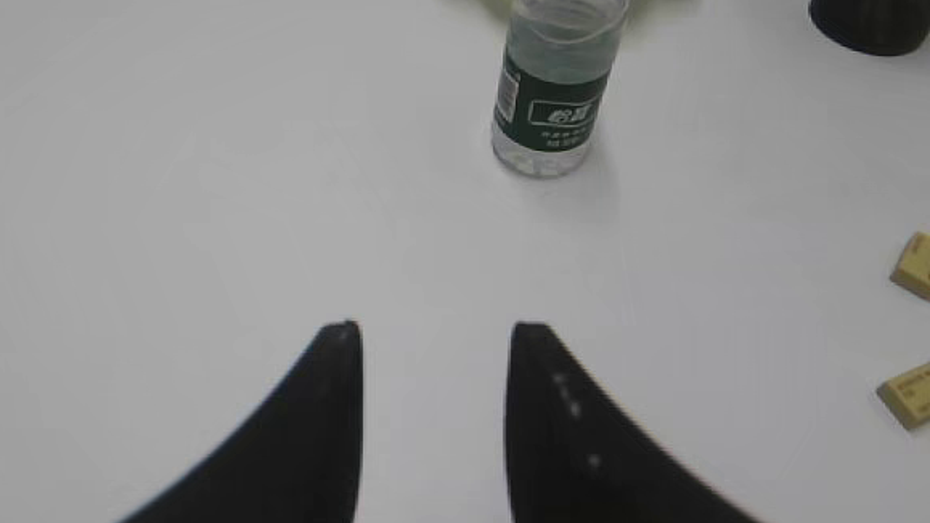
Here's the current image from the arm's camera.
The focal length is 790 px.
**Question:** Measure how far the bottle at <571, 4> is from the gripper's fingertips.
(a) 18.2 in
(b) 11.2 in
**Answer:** b

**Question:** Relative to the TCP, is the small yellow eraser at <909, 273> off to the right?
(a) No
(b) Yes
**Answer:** b

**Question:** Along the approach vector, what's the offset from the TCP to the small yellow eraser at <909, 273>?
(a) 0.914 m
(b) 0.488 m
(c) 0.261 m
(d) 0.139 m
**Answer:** c

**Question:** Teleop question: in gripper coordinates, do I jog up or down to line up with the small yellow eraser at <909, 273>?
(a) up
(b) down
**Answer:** b

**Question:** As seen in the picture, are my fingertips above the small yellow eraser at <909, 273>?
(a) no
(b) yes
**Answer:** a

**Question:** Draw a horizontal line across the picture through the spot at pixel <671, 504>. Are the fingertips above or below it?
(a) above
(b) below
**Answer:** a

